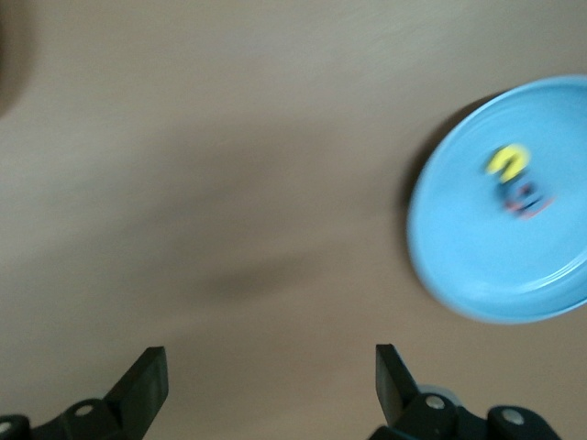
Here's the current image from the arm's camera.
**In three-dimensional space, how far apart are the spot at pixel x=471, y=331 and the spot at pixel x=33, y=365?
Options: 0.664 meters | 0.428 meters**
0.428 meters

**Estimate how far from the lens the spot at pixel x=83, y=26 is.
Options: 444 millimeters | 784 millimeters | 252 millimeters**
252 millimeters

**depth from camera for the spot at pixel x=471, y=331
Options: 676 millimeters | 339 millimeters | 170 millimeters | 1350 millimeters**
339 millimeters

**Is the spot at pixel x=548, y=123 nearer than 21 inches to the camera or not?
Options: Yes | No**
Yes

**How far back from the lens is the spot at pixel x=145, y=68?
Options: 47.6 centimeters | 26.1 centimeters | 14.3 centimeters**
26.1 centimeters

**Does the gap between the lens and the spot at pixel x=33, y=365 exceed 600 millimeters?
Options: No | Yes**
No

